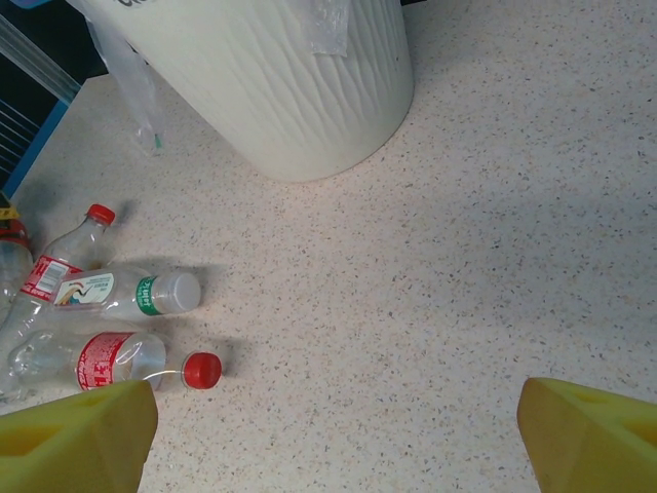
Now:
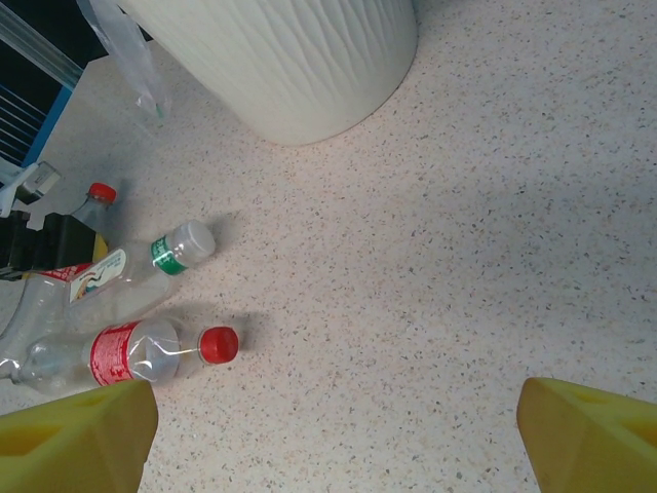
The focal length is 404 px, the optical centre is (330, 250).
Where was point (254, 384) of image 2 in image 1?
[233, 417]
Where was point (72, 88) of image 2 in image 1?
[68, 103]
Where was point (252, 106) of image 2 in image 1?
[247, 145]
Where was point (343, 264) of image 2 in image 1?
[326, 303]
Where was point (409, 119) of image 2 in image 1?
[395, 167]
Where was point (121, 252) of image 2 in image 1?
[110, 276]
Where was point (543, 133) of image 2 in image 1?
[518, 191]
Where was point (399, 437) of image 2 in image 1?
[371, 477]
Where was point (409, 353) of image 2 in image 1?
[384, 395]
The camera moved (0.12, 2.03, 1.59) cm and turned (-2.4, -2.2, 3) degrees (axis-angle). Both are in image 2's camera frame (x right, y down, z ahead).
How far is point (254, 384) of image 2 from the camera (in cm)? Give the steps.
Same point in image 1: (233, 417)
Lens distortion: small
With the camera's turn undone = (233, 417) rotated by (2.4, 2.2, -3) degrees = (259, 401)
Shift in y = 401 - 384 = 17 px
Pixels from centre = 401 - 250 = 151 px
Depth = (focal length * move down - pixels from centre * move ahead) / shift = (404 * 2.03 - 151 * 1.59) / 17 = (820.12 - 240.09) / 17 = 580.03 / 17 = 34.1 cm
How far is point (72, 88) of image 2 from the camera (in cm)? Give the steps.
Same point in image 1: (68, 103)
Lens distortion: small
With the camera's turn undone = (68, 103) rotated by (2.4, 2.2, -3) degrees = (78, 101)
Shift in y = 101 - 88 = 13 px
Pixels from centre = 101 - 250 = -149 px
Depth = (focal length * move down - pixels from centre * move ahead) / shift = (404 * 2.03 - (-149) * 1.59) / 13 = (820.12 - (-236.91)) / 13 = 1057.03 / 13 = 81.3 cm
